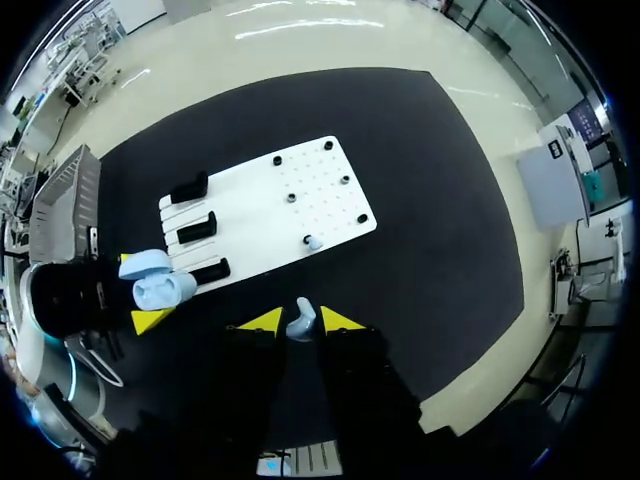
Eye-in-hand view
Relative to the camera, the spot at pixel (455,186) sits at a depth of 32 centimeters.
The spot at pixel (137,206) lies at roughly 27 centimeters from the camera.
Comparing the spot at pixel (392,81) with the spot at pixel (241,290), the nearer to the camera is the spot at pixel (241,290).
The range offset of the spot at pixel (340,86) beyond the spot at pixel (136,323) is 22 centimeters.
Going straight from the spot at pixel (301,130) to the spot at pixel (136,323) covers 33 centimeters.
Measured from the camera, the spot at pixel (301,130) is 31 centimeters away.
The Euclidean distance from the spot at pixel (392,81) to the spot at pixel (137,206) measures 57 centimeters.
